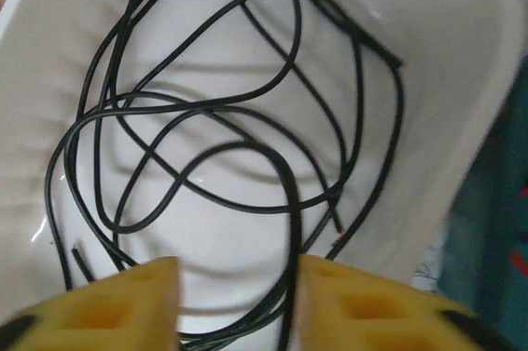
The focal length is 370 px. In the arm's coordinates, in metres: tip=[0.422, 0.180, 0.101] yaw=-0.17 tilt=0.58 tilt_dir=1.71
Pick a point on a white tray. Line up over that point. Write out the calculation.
White tray: at (463, 25)
Going straight down, the gripper lands at: (267, 228)
Offset right in the picture ≈ 0.071 m
Offset up in the picture ≈ 0.073 m
Picture right, in the arm's axes = (cos(yaw), sin(yaw)) = (cos(-0.17), sin(-0.17)) = (0.986, -0.169)
Picture up, in the arm's axes = (-sin(yaw), cos(yaw)) = (0.169, 0.986)
Move = offset right × picture right + offset up × picture up = 0.071 × (0.986, -0.169) + 0.073 × (0.169, 0.986) = (0.082, 0.060) m
Target = tip + move = (0.422, 0.180) + (0.082, 0.060) = (0.504, 0.240) m
Distance to move = √(0.082² + 0.060²) = 0.102 m
Lined up already (within 0.02 m)? 0.102 ≥ 0.02, so no
